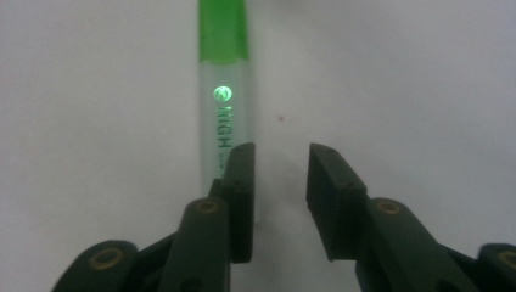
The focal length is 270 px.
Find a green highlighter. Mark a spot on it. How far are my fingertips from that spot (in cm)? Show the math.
Where the fingertips would meet: pixel (278, 161), depth ~ 11.2 cm
Green highlighter: pixel (223, 27), depth ~ 13.8 cm
Ahead = object depth - fingertip depth = 13.8 - 11.2 = 2.6 cm
Right of the fingertips ~ -2.7 cm
Down from the fingertips ~ -6.8 cm
Straight-line distance = sqrt(ahead**2 + right**2 + down**2) = sqrt(2.6**2 + (-2.7)**2 + (-6.8)**2) = 7.8 cm
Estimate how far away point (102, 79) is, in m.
0.141
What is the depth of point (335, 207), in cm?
7.5
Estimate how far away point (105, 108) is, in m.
0.140
